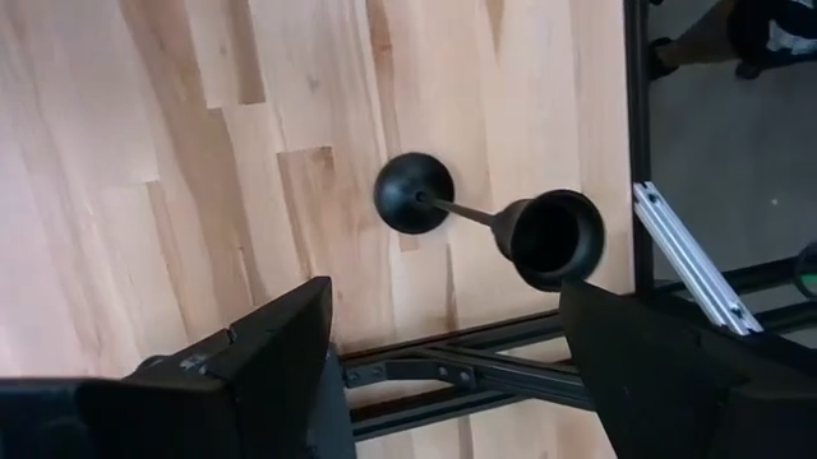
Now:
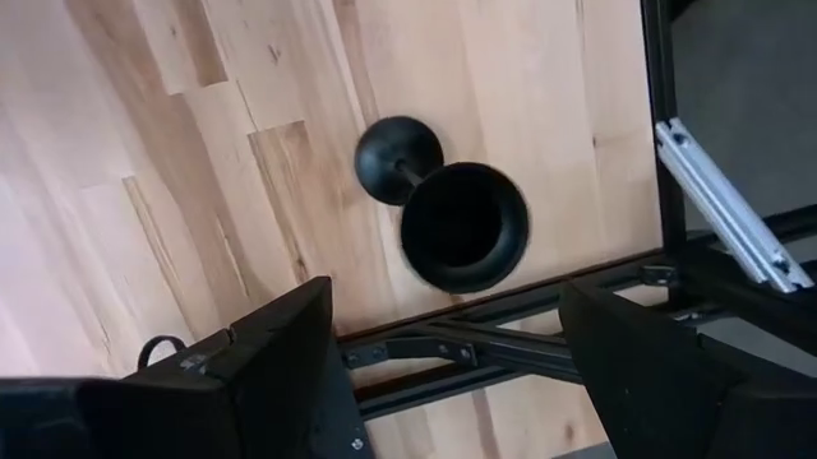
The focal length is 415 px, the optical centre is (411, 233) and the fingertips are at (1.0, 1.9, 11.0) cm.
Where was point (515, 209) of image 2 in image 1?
[596, 229]
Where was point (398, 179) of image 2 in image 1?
[416, 209]
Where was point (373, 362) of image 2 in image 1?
[371, 382]
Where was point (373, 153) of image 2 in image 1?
[394, 184]
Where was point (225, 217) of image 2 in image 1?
[242, 229]
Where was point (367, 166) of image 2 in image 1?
[386, 195]
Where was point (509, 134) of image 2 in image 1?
[513, 179]
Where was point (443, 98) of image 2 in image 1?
[459, 143]
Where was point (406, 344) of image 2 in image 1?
[406, 365]
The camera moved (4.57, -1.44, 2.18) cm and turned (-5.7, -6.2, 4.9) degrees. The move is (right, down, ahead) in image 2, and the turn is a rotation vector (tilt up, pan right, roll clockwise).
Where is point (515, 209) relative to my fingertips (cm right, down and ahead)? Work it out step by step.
In image 1: (596, 229)
Lens distortion: small
Without the rotation = (596, 229) rotated by (5.7, 6.2, -4.9) degrees = (652, 167)
Parallax in x = 652 - 515 = 137 px
Pixels from centre = 652 - 411 = 241 px
Depth = (focal length · move right - pixels from centre · move ahead) / parallax = (415 · 4.57 - 241 · 2.18) / 137 = (1896.55 - 525.38) / 137 = 1371.17 / 137 = 10.0 cm
Right of the camera = (x - centre x) · depth / focal length = (515 - 411) · 10.0 / 415 = 2.5 cm
Down from the camera = (y - centre y) · depth / focal length = (209 - 233) · 10.0 / 415 = -0.6 cm
From the fingertips = (right, down, depth) - fingertips = (2.5, -0.6, 10.0) - (1.0, 1.9, 11.0) = (1.5, -2.5, -1.0) cm
Is that point where the fingertips would close? no
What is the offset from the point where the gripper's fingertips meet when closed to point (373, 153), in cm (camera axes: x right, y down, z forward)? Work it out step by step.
In image 1: (394, 184)
Lens distortion: small
Without the rotation = (394, 184) rotated by (5.7, 6.2, -4.9) degrees = (433, 141)
Parallax in x = 433 - 373 = 60 px
Pixels from centre = 433 - 411 = 22 px
Depth = (focal length · move right - pixels from centre · move ahead) / parallax = (415 · 4.57 - 22 · 2.18) / 60 = (1896.55 - 47.96) / 60 = 1848.59 / 60 = 30.8 cm
Right of the camera = (x - centre x) · depth / focal length = (373 - 411) · 30.8 / 415 = -2.8 cm
Down from the camera = (y - centre y) · depth / focal length = (153 - 233) · 30.8 / 415 = -5.9 cm
From the fingertips = (right, down, depth) - fingertips = (-2.8, -5.9, 30.8) - (1.0, 1.9, 11.0) = (-3.8, -7.8, 19.8) cm
Is that point where the fingertips would close? no
